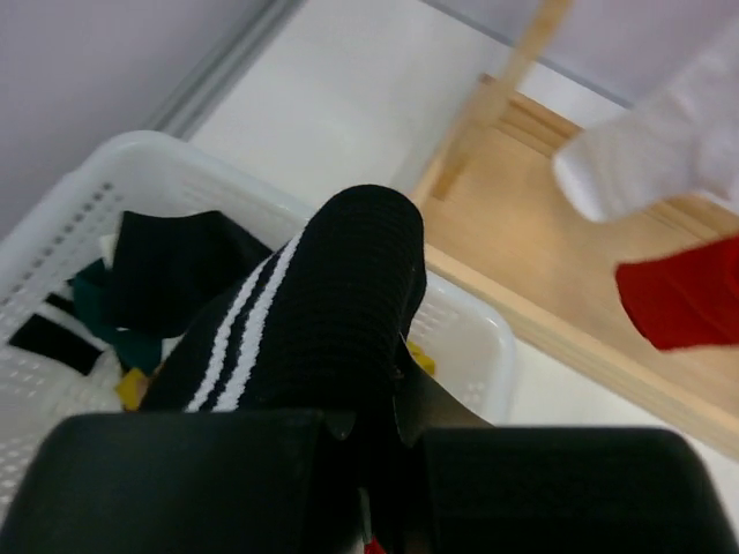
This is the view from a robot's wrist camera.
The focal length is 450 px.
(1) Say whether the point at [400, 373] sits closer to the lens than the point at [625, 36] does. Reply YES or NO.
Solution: YES
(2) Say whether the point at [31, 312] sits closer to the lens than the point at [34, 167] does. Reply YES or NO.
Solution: YES
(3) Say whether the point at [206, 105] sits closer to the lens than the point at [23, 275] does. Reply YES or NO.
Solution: NO
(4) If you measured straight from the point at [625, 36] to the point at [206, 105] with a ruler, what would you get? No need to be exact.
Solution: Approximately 0.50 metres.
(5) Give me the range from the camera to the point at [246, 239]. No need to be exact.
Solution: 0.37 metres.
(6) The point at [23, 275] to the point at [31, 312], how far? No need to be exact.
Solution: ~0.03 metres
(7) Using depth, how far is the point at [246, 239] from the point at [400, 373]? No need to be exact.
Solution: Just about 0.29 metres.
